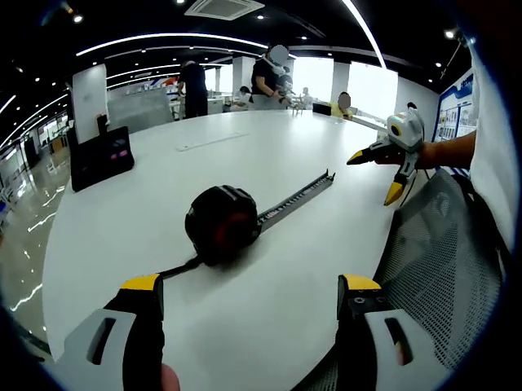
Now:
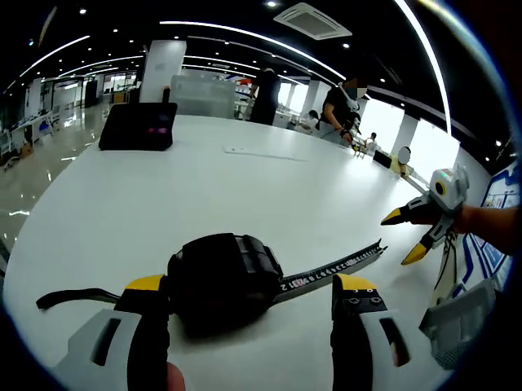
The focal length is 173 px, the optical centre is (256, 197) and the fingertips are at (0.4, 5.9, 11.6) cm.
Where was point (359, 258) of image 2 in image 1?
[313, 187]
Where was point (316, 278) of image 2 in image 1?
[284, 207]
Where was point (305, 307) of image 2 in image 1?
[282, 229]
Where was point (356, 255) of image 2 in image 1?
[310, 185]
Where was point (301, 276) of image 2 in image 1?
[272, 209]
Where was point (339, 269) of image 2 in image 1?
[299, 198]
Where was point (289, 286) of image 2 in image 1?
[266, 218]
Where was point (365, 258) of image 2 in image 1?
[318, 186]
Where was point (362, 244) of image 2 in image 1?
[315, 178]
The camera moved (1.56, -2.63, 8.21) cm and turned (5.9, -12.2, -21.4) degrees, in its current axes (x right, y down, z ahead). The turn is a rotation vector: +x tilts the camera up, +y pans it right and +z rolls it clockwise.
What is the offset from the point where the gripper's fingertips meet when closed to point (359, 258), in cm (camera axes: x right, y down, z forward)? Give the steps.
Match in image 1: (313, 187)
Lens distortion: too large to triangulate
Depth ≈ 22.4 cm
Right of the camera ≈ 16.1 cm
Down from the camera ≈ 9.6 cm
From the fingertips = (right, down, depth) − fingertips = (16.1, 9.6, 22.4) − (0.4, 5.9, 11.6) = (15.7, 3.7, 10.8) cm
Would the fingertips close on that exact spot? no
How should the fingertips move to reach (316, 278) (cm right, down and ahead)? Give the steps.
Match in image 1: (284, 207)
Lens distortion: too large to triangulate
Depth ≈ 18.3 cm
Right of the camera ≈ 7.3 cm
Down from the camera ≈ 9.7 cm
From the fingertips = (right, down, depth) − fingertips = (7.3, 9.7, 18.3) − (0.4, 5.9, 11.6) = (6.9, 3.8, 6.7) cm
Would the fingertips close on that exact spot? no
